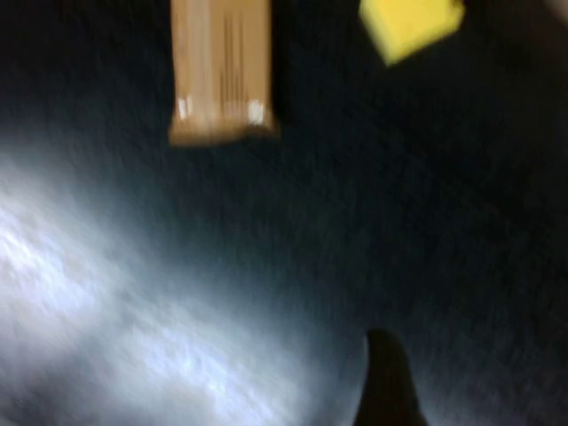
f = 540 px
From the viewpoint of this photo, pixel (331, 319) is 13 inches away.
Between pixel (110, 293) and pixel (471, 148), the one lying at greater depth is pixel (110, 293).
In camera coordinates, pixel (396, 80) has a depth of 11 inches.
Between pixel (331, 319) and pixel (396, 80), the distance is 6 inches.
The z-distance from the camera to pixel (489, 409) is 13 inches.
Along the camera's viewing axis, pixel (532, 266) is 12 inches out.
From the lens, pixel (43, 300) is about 14 inches away.
